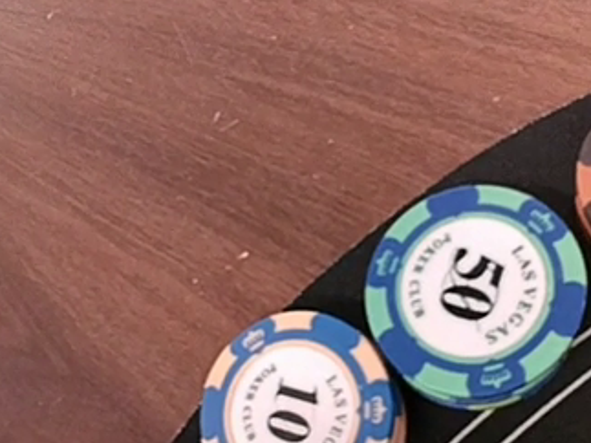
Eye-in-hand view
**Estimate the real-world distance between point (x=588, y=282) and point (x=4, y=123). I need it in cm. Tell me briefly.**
~20.5 cm

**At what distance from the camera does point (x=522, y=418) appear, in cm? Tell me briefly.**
Maybe 10.4 cm.

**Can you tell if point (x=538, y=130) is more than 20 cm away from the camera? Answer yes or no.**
No

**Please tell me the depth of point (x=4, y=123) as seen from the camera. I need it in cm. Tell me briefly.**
21.8 cm from the camera.

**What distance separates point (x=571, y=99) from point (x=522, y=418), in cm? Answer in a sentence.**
It's about 7.3 cm.

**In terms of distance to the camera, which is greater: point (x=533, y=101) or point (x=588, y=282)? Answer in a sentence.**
It would be point (x=533, y=101).

